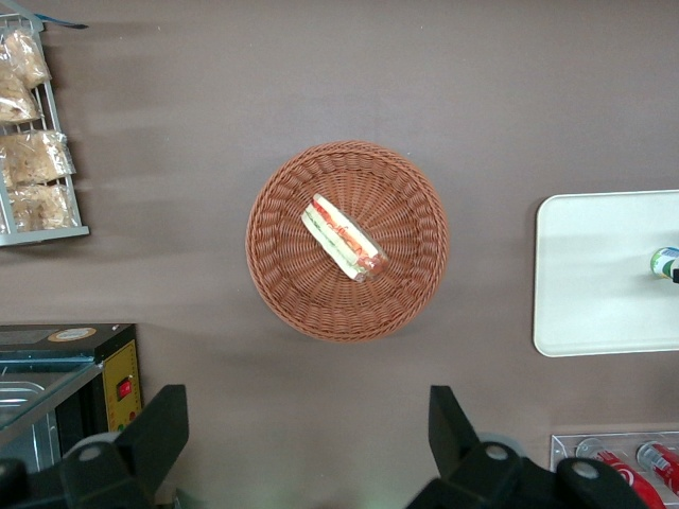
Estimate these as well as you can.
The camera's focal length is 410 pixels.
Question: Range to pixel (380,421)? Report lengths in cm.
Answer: roughly 66.9 cm

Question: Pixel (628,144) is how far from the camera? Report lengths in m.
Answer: roughly 0.607 m

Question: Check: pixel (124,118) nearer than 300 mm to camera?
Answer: no

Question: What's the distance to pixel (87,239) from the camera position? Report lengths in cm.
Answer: roughly 61.6 cm

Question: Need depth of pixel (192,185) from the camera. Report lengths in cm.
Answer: roughly 60.8 cm

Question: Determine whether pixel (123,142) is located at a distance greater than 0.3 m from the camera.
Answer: yes

